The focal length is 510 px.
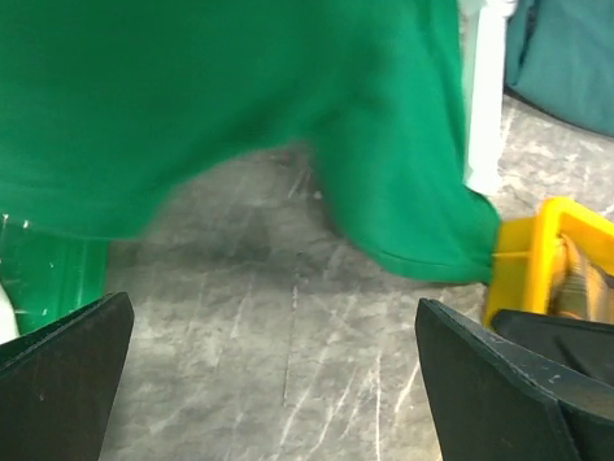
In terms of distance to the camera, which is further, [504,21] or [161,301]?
[504,21]

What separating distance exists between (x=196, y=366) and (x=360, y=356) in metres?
0.12

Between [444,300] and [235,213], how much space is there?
7.61 inches

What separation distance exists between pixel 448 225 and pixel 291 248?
0.13 meters

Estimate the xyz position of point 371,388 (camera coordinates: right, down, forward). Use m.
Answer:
(0.048, 0.118, 0.377)

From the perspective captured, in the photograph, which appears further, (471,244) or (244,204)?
(471,244)

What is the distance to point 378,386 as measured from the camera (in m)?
0.38

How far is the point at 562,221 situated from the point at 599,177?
0.617ft

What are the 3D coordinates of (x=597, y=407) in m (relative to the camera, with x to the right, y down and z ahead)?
(0.042, 0.025, 0.072)

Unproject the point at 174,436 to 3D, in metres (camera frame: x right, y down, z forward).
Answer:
(-0.081, 0.126, 0.303)

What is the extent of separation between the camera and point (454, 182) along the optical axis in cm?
40.2

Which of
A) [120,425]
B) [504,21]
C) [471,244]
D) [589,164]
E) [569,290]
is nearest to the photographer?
[120,425]

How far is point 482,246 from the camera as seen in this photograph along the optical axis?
1.366 ft

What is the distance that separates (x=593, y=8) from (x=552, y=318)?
1.216ft

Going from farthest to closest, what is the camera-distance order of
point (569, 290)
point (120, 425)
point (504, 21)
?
point (504, 21)
point (569, 290)
point (120, 425)

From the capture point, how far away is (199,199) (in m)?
0.32

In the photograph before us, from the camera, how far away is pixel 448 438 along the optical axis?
12.0 cm

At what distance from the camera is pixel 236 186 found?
338 millimetres

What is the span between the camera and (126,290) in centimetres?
29.7

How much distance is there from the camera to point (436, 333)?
0.427 ft

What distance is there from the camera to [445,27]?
43.1 cm

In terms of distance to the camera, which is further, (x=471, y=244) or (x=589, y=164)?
(x=589, y=164)

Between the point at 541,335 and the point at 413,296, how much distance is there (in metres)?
0.13
